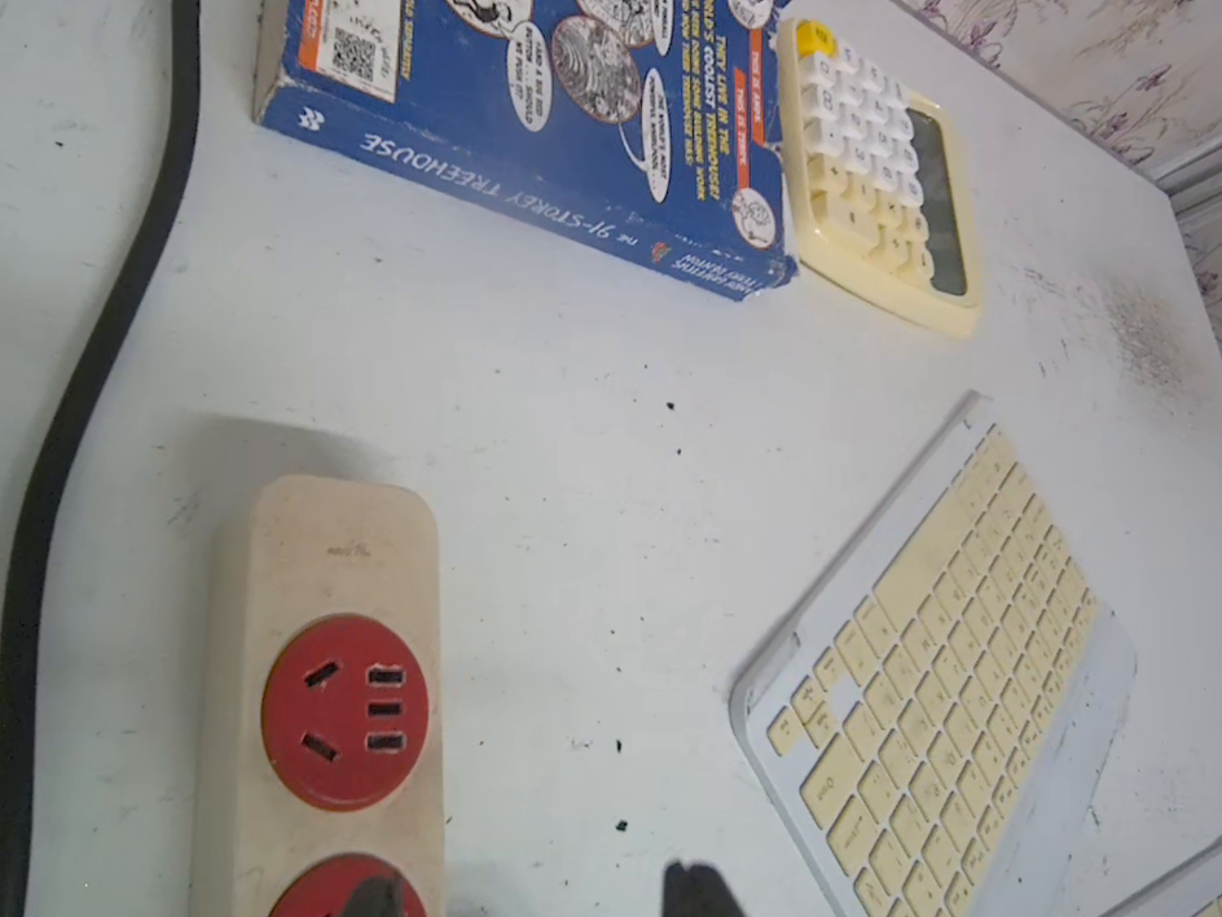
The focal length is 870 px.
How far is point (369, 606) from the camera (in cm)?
19.3
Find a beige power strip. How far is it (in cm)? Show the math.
Location: (321, 792)
Endpoints: (196, 814), (443, 814)
Apparent size = 443 - 196 = 247 px
Actual size ≈ 5.0 cm
Depth = focal length · actual size / apparent size = 870 · 5.0 / 247 = 17.6 cm
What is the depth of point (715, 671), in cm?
28.1
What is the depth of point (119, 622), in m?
0.190
